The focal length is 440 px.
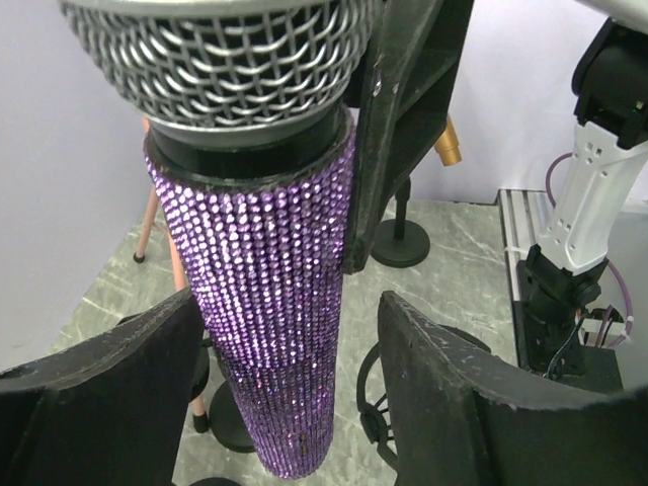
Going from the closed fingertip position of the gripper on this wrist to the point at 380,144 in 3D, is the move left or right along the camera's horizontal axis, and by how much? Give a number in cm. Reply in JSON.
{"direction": "right", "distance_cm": 2.4}

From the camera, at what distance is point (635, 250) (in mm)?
741

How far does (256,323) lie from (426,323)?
0.043 metres

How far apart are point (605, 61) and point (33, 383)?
1.491 ft

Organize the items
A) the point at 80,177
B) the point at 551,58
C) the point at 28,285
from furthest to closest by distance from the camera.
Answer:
1. the point at 80,177
2. the point at 551,58
3. the point at 28,285

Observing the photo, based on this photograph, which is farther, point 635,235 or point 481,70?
point 635,235

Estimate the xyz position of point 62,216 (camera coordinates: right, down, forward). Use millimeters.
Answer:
(-426, -44, 692)

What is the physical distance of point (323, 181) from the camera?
0.079 metres

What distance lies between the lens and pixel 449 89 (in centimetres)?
14.4

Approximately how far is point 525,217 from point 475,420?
828 mm

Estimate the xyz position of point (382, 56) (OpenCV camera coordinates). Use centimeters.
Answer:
(1.3, -4.2, 9.8)

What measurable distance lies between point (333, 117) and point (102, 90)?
830mm

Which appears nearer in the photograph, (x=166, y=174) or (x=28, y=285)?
(x=166, y=174)

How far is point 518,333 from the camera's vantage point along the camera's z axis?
642 mm

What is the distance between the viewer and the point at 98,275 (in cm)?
77.6

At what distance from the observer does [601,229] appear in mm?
491

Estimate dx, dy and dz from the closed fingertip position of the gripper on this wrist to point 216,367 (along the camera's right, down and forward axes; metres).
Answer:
(-0.147, 0.164, 0.485)

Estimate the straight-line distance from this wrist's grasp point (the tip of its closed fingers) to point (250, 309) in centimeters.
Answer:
5.1

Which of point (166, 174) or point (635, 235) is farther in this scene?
point (635, 235)

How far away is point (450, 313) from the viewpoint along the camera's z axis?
2.229ft

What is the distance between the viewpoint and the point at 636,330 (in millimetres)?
636

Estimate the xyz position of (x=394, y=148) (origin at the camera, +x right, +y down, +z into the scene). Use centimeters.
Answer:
(2.1, -2.9, 13.4)

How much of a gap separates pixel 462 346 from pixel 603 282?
73.3 cm

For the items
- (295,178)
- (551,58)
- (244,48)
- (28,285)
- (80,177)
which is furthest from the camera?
(80,177)

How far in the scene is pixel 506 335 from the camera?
2.120ft

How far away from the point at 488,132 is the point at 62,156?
0.723 metres

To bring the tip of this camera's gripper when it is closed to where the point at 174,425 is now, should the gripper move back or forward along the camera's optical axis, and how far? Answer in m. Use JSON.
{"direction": "back", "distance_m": 0.032}
